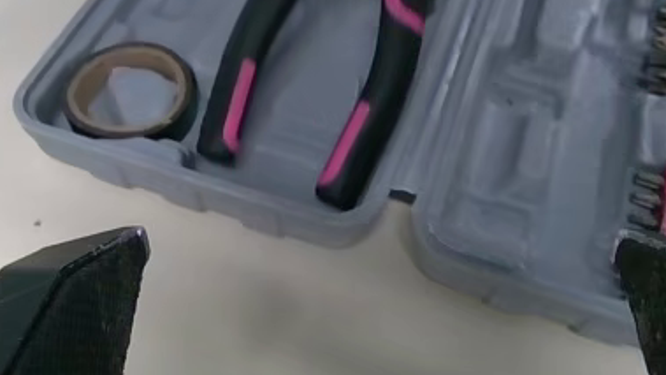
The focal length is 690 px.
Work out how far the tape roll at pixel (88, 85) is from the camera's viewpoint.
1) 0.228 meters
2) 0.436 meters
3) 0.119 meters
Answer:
1)
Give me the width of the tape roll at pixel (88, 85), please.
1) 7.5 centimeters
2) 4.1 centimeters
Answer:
2)
